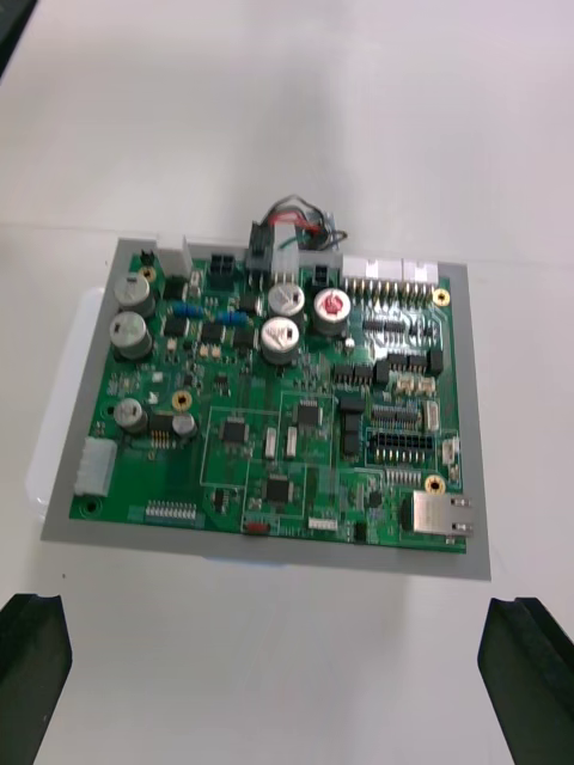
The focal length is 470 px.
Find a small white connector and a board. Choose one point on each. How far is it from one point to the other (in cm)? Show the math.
Small white connector: pixel (96, 466), depth: about 20.3 cm
Board: pixel (323, 469), depth: about 21.2 cm
Offset in the image plane: about 9.9 cm
Depth offset = 21.2 - 20.3 = 0.9 cm
Distance = sqrt(offset in the image plane^2 + depth offset^2) = sqrt(9.9^2 + 0.9^2) = 9.9 cm
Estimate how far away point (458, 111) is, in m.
0.517
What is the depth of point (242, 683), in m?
0.300
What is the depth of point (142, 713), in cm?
29.3
